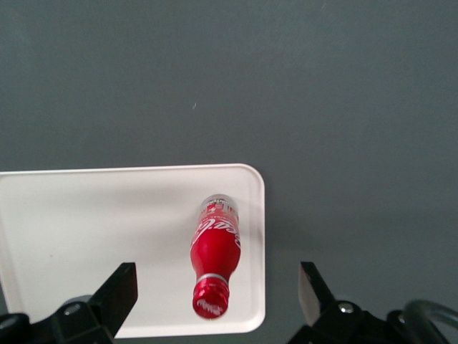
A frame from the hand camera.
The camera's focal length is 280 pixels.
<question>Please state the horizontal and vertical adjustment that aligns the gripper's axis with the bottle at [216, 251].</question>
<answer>Left 4 mm and down 26 mm</answer>
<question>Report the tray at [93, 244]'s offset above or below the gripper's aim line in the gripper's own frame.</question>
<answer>Down 70 mm</answer>
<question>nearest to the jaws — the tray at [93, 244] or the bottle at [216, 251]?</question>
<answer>The bottle</answer>
